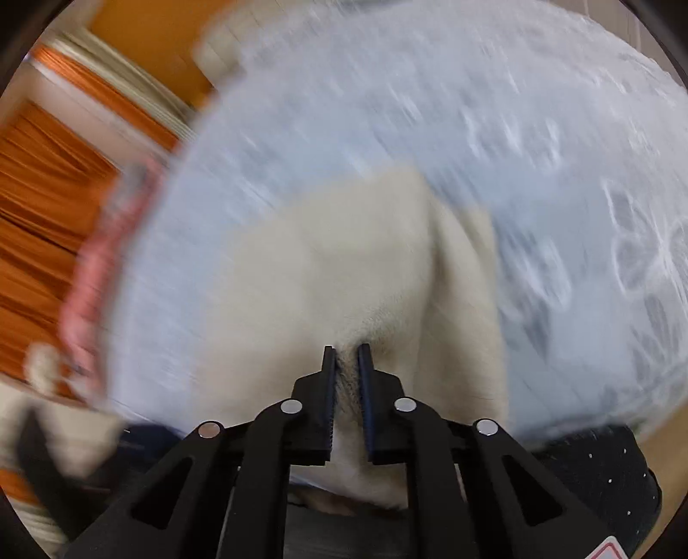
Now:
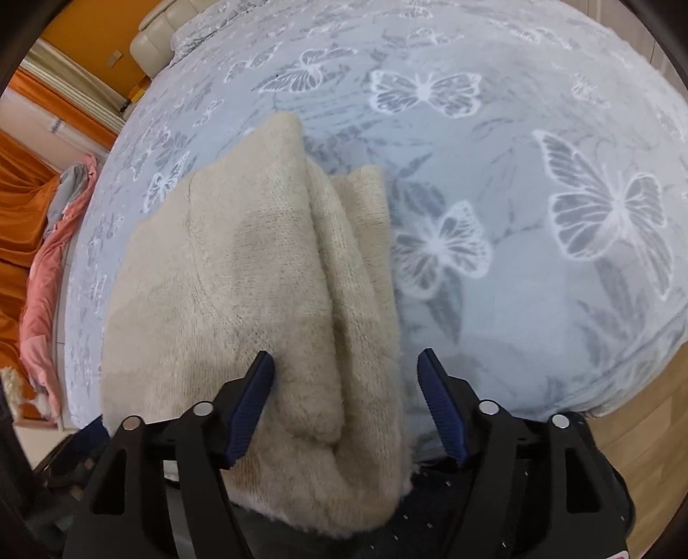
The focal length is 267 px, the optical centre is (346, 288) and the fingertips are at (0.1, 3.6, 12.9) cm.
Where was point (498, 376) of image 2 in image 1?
[572, 386]
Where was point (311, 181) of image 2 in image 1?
[435, 221]
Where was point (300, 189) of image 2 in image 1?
[426, 226]
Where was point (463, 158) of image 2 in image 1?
[548, 203]
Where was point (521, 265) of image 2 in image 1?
[591, 297]
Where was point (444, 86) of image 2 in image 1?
[528, 130]
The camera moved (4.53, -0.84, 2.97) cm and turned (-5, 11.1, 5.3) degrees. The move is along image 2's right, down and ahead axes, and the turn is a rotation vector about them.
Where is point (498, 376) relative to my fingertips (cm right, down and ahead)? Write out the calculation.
In image 1: (572, 386)
Lens distortion: too large to triangulate
Depth ≈ 12.7 cm
Right of the camera ≈ 8.6 cm
Down from the camera ≈ 4.9 cm
From the fingertips = (right, down, depth) − fingertips = (8.6, 4.9, 12.7) − (0.1, 3.6, 12.9) = (8.5, 1.3, -0.2) cm
Between the fingers? no
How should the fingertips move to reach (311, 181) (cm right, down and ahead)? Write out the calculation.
In image 1: (435, 221)
Lens distortion: too large to triangulate
Depth ≈ 14.2 cm
Right of the camera ≈ -2.0 cm
Down from the camera ≈ -6.1 cm
From the fingertips = (right, down, depth) − fingertips = (-2.0, -6.1, 14.2) − (0.1, 3.6, 12.9) = (-2.1, -9.7, 1.3) cm
Between the fingers? no
